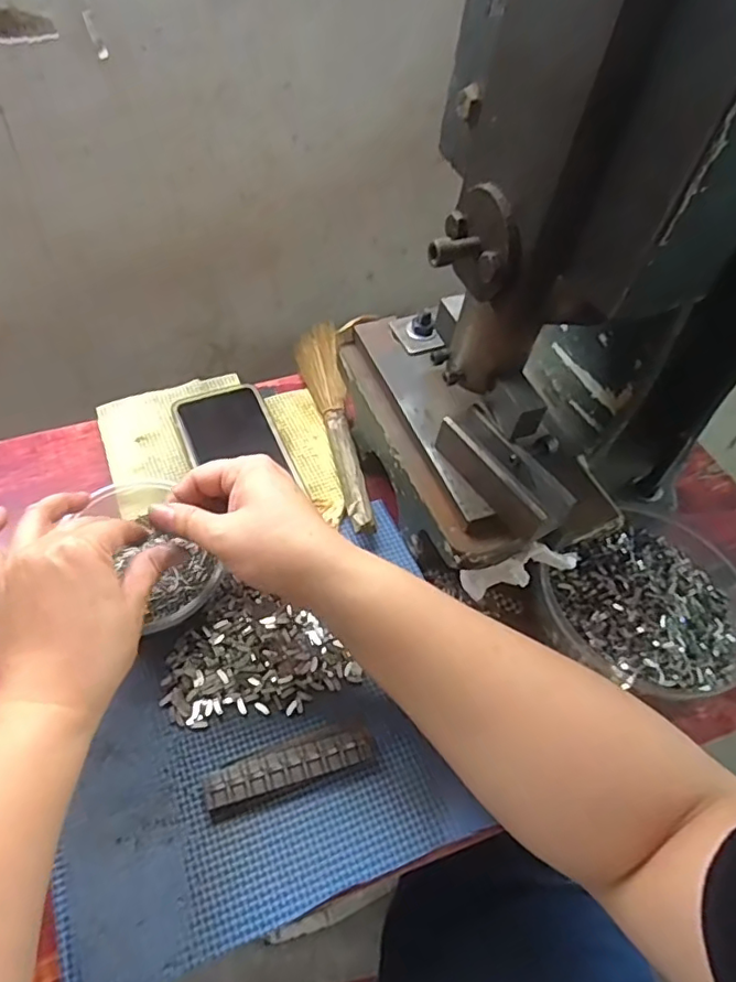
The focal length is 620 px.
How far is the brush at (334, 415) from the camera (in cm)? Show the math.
Edge pixels: (315, 326), (356, 532)
Real size across the view ≈ 17.6 cm
Size in pixels = √((356 − 315)² + (532 − 326)²) = 210 px
Depth = focal length × real size / size in pixels = 620 × 17.6 / 210 = 52.0 cm
